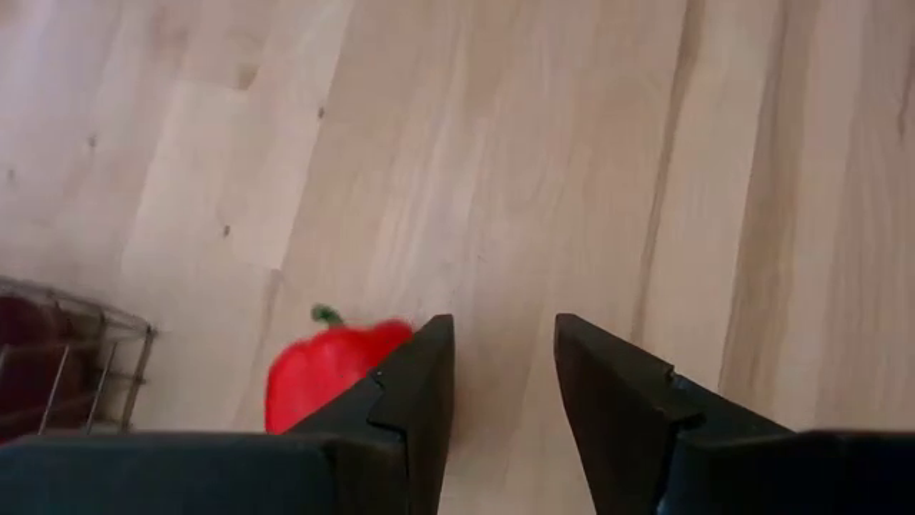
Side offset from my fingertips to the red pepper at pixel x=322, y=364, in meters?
Left 0.065 m
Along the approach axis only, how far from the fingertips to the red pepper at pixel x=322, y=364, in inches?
2.3 in
